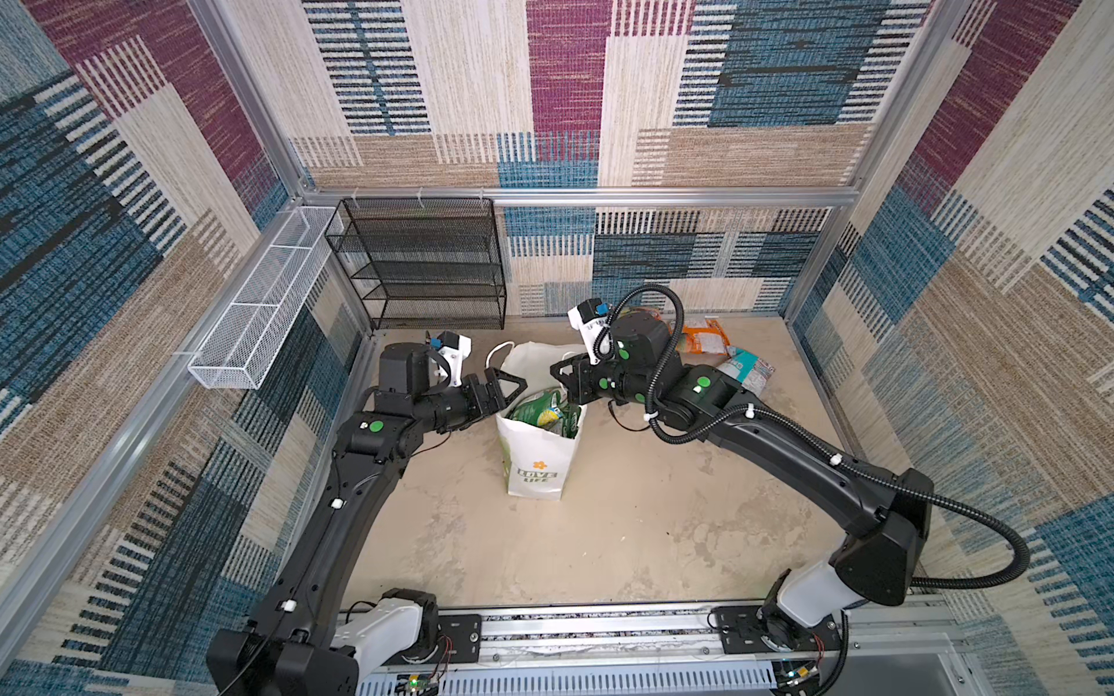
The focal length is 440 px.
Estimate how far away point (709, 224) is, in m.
1.079
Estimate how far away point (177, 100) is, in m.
0.658
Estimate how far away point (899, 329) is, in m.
0.876
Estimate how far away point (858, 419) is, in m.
1.016
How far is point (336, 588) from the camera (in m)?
0.475
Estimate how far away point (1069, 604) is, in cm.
59.1
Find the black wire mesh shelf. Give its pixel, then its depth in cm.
(420, 263), 112.9 cm
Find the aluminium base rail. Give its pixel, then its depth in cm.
(668, 649), 74.1 cm
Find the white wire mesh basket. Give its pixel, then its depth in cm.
(240, 351), 71.1 cm
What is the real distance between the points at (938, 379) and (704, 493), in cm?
46.5
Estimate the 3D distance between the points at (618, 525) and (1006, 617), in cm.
60.9
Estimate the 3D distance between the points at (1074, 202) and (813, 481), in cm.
52.9
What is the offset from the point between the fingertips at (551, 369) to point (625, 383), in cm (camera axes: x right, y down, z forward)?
10.3, 1.6, -12.6
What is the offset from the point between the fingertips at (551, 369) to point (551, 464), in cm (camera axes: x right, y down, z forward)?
-0.2, 17.0, 6.0
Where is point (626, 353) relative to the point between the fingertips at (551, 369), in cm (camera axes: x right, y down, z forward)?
9.8, -2.3, -17.2
